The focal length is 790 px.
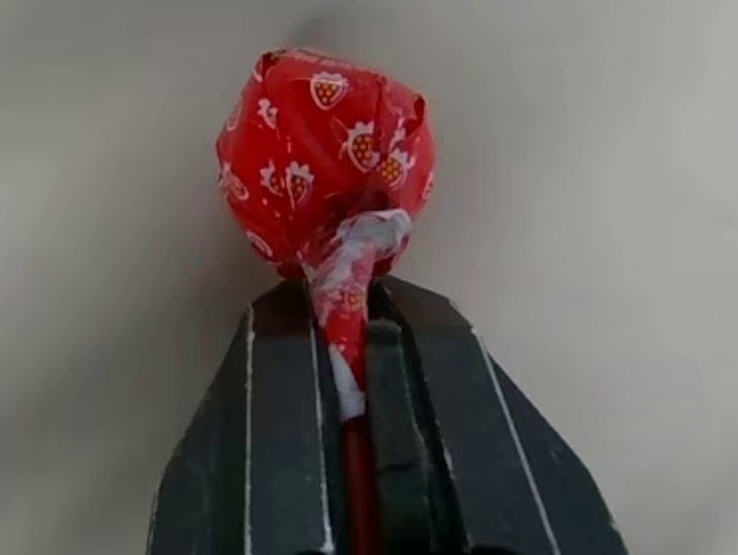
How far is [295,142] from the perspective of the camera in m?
0.09

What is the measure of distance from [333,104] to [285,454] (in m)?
0.04

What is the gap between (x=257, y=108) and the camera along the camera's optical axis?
8.8 centimetres

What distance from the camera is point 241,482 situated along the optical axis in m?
0.06

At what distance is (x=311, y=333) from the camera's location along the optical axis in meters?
0.08

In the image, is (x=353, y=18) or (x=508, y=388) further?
(x=353, y=18)

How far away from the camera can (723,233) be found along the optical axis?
0.398ft

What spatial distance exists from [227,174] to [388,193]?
19 millimetres

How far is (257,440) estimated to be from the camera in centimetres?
6.4

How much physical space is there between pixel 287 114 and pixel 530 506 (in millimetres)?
48

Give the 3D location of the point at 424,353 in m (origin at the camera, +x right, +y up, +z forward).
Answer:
(0.005, -0.007, 0.072)

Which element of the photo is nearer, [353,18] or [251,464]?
[251,464]

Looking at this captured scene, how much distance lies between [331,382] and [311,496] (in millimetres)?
13

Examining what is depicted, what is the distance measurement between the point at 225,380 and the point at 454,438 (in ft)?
0.07

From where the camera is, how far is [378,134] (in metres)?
0.09

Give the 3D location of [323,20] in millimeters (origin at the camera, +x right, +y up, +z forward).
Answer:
(-6, 36, 109)

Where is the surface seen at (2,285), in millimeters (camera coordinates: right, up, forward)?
(-44, -1, 89)

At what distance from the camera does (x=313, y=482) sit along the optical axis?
62 millimetres

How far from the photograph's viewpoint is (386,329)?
0.255ft

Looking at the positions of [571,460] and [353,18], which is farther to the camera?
[353,18]
